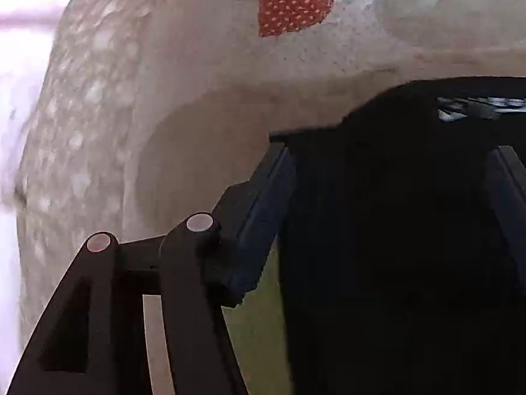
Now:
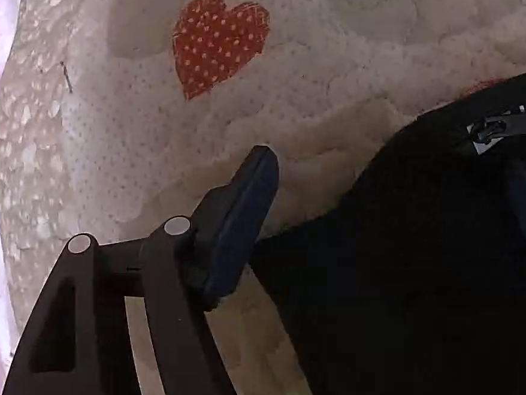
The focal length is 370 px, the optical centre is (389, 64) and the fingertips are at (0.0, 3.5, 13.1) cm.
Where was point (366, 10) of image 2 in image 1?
[397, 19]
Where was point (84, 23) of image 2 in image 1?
out of view
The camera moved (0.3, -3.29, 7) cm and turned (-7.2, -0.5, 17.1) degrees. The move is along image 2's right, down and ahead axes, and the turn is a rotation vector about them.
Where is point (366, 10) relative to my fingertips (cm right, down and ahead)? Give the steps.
Match in image 1: (397, 19)
Lens distortion: small
Corrected for the turn = (397, 19) rotated by (7.2, 0.5, -17.1) degrees = (379, -29)
Parallax in y = -29 - 10 = -39 px
Pixels from centre = -29 - 64 = -93 px
Depth = (focal length * move down - pixels from centre * move ahead) / parallax = (370 * (-3.29) - (-93) * 7) / (-39) = (-1217.3 - (-651)) / (-39) = -566.3 / (-39) = 14.5 cm
Right of the camera = (x - centre x) * depth / focal length = (366 - 389) * 14.5 / 370 = -0.9 cm
Down from the camera = (y - centre y) * depth / focal length = (10 - 64) * 14.5 / 370 = -2.1 cm
Offset = (right, down, depth) - fingertips = (-0.9, -2.1, 14.5) - (0.0, 3.5, 13.1) = (-0.9, -5.6, 1.4) cm
If I closed now, would that point be between the fingertips? no
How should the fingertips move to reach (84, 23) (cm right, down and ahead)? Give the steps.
Match in image 1: out of view, so can't triangulate
Depth: about 14.7 cm
Right of the camera: about -16.4 cm
Down from the camera: about -2.2 cm
Offset = (right, down, depth) - fingertips = (-16.4, -2.2, 14.7) - (0.0, 3.5, 13.1) = (-16.4, -5.7, 1.6) cm
If I closed now, would that point be between the fingertips? no
